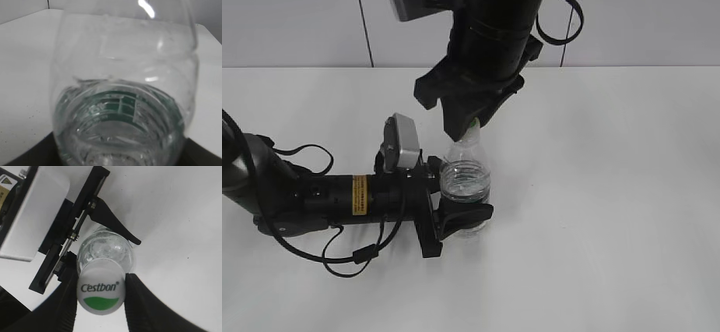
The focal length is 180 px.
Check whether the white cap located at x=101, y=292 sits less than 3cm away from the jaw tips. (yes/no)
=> yes
